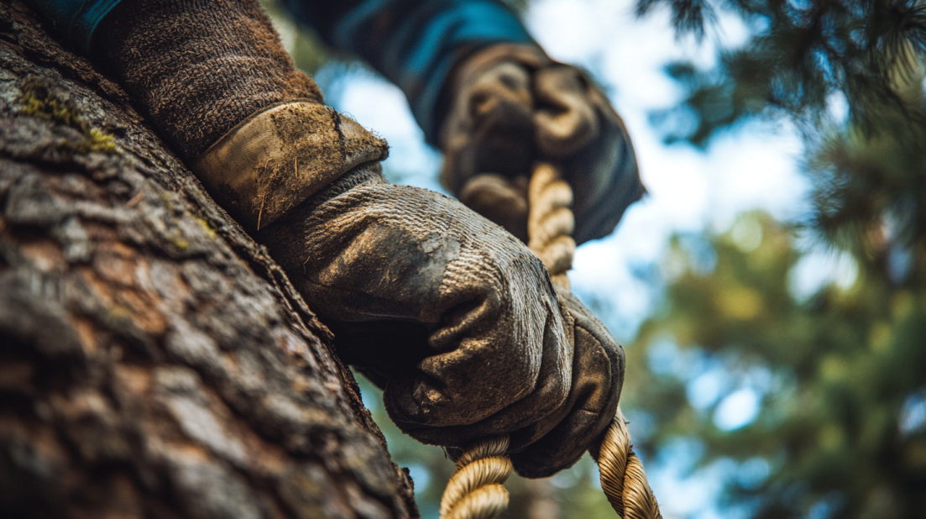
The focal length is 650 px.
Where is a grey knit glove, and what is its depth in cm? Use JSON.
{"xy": [452, 322], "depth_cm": 22.1}
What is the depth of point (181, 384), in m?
0.158
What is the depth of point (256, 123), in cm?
23.4
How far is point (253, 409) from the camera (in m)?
0.165
